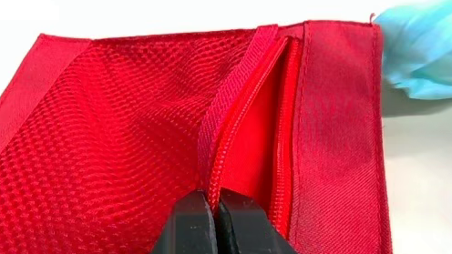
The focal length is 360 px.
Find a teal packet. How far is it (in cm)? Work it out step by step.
Pixel: (426, 34)
Endpoints: (420, 4), (434, 98)
Size in the image = sqrt((434 - 420)^2 + (98 - 4)^2) = 95 px
Real size: about 3.9 cm
Depth = focal length * real size / size in the image = 360 * 3.9 / 95 = 14.8 cm
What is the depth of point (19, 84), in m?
0.18
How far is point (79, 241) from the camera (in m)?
0.11
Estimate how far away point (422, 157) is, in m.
0.14
